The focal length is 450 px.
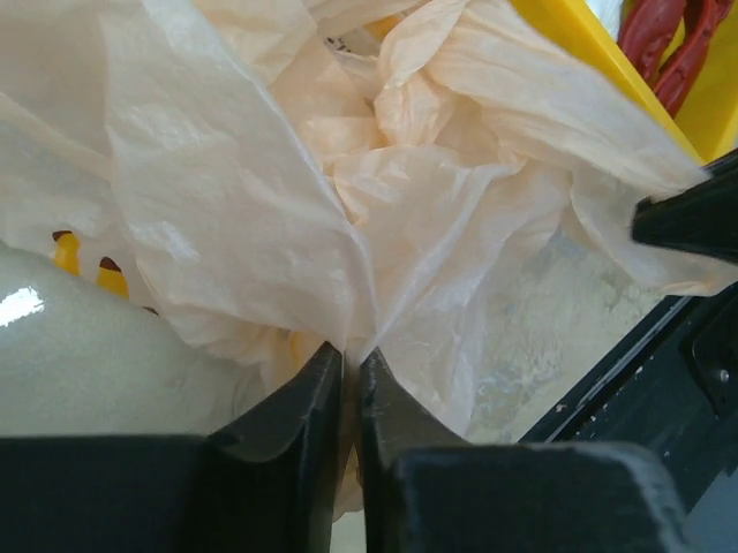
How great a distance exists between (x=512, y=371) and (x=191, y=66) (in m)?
0.237

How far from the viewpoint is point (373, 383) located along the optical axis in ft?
0.351

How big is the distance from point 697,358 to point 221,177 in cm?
36.5

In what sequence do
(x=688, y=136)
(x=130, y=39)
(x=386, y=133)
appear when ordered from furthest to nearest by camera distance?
(x=688, y=136) > (x=386, y=133) > (x=130, y=39)

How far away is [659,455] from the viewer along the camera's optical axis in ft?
1.046

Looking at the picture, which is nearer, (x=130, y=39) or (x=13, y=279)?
(x=130, y=39)

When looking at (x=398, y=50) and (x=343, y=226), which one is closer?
(x=343, y=226)

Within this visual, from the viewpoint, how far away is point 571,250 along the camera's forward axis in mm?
305

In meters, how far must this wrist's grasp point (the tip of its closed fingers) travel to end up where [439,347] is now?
0.035

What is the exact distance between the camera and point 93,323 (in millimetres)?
189

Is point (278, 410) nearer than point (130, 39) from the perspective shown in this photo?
Yes

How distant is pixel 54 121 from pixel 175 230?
87 millimetres

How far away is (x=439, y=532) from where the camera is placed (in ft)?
0.100

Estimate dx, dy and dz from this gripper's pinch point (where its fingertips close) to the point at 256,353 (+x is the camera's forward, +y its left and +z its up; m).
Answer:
(0.026, 0.038, -0.004)

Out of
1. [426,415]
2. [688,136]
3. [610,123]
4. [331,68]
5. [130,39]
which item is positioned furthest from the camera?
[688,136]

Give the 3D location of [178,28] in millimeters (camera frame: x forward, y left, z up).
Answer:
(116, 52, 66)

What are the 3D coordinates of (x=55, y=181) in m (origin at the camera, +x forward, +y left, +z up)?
(0.181, 0.131, 0.040)

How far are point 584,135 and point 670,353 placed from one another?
0.835 ft

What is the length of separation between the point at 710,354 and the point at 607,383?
0.106 meters

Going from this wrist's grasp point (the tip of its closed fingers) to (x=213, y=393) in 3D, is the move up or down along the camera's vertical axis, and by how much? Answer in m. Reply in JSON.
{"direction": "down", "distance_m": 0.028}

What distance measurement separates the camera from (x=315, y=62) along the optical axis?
0.200 m

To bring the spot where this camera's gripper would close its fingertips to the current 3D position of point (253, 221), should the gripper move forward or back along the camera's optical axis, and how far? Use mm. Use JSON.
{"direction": "back", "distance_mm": 21}

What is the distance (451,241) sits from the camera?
15.0 cm

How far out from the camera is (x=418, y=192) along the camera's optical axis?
16.0cm

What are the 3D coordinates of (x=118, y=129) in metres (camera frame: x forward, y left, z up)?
(0.123, 0.072, 0.042)

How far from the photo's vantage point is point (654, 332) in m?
0.334

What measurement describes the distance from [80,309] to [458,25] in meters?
0.193
